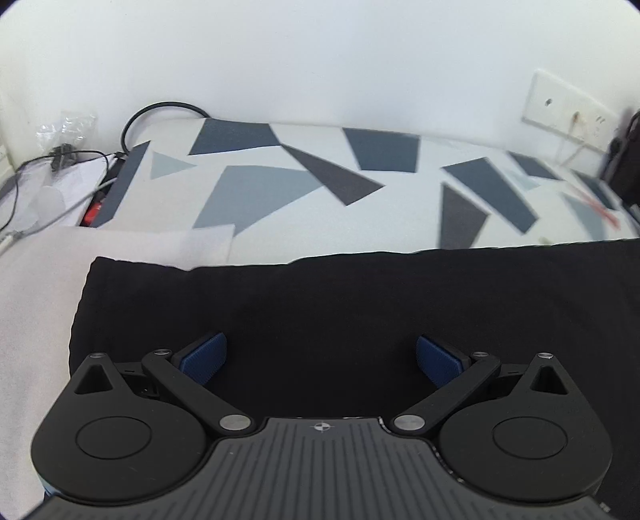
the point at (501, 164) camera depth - 348 mm.
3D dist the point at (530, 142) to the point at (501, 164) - 126 mm.
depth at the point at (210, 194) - 259 mm.
